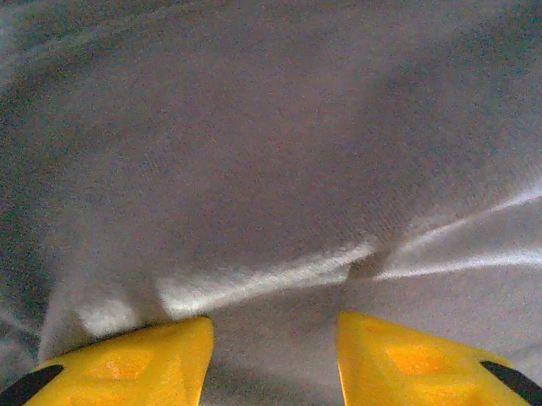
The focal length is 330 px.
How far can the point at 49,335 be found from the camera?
0.249ft

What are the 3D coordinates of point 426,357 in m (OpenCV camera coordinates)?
(0.034, 0.033, 0.070)

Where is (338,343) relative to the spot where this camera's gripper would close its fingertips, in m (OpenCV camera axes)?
(0.019, 0.003, -0.003)

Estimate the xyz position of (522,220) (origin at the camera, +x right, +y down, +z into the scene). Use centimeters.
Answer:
(7.1, 0.4, 9.0)

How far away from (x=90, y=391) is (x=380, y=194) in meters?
0.070

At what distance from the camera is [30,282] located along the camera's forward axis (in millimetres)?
75

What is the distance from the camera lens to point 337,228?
7.7cm

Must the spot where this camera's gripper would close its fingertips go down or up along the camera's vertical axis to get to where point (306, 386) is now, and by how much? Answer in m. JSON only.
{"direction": "down", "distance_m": 0.023}

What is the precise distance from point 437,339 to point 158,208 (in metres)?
0.067

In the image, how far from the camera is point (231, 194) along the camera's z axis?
0.074m

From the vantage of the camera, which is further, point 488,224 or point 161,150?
point 488,224

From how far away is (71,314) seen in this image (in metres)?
0.075

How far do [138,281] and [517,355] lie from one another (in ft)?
0.442

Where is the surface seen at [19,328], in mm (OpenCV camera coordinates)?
(-59, 30, 79)

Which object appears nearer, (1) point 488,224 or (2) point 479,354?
(2) point 479,354

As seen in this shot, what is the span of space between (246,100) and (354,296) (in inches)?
2.38

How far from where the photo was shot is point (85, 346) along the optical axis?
7.1 centimetres

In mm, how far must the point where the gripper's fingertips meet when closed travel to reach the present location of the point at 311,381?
29

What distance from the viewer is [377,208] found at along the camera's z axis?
0.077 metres

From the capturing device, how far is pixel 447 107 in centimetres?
7.3

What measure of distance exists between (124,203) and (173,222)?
0.011 meters

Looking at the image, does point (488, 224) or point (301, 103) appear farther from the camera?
point (488, 224)

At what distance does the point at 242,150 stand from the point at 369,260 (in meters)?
0.044

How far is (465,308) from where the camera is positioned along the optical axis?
0.103m

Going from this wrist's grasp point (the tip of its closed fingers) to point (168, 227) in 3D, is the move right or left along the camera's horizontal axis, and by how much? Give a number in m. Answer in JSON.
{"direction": "left", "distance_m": 0.023}
